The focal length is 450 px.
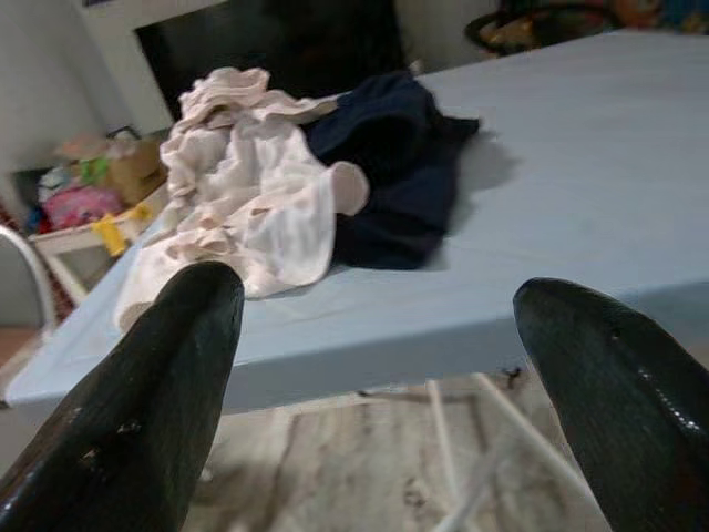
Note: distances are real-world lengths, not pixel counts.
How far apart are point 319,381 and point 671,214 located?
24.3 cm

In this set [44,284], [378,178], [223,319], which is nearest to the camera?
[223,319]

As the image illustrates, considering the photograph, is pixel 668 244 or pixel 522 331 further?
pixel 668 244

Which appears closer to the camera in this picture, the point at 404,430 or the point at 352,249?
the point at 352,249

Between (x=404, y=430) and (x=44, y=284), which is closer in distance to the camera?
(x=44, y=284)

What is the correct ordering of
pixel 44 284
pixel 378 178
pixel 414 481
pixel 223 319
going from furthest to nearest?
pixel 414 481 → pixel 44 284 → pixel 378 178 → pixel 223 319

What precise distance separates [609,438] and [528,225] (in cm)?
25.2

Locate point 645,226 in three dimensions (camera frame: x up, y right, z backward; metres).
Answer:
(0.024, 0.177, -0.277)

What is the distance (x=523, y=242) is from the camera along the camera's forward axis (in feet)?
0.951

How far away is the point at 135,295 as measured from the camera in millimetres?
345

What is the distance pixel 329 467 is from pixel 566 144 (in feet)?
2.961

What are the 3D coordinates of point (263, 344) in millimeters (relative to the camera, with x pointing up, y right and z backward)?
(-46, -57, -261)

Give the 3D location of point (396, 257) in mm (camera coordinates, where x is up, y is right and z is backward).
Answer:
(5, 23, -293)

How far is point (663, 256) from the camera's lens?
0.818ft

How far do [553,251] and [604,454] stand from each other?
0.723 feet

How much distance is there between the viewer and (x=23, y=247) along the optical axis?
745mm

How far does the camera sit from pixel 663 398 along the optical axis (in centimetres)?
6.1

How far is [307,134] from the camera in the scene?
422 mm

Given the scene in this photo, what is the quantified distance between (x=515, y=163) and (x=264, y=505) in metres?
0.941

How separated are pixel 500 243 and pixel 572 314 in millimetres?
220

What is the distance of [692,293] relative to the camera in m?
0.224

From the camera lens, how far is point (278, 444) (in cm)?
113.9

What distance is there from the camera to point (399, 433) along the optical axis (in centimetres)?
108.3
